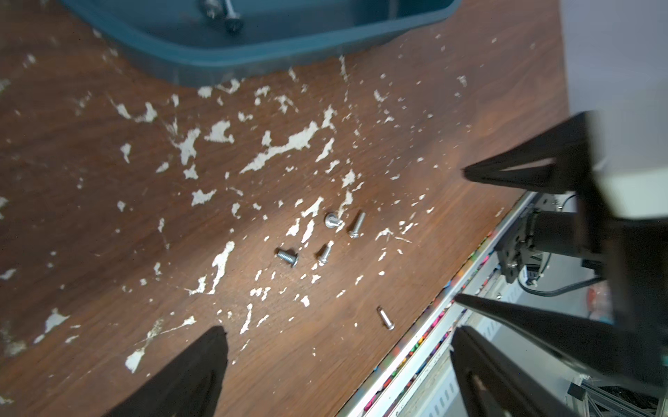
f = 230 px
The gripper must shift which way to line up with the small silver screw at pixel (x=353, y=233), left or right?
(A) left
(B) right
B
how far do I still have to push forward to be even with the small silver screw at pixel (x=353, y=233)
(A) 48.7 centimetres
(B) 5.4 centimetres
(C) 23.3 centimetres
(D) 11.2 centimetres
D
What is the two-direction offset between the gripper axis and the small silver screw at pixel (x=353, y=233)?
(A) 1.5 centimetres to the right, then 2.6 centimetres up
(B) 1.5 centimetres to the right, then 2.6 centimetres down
B
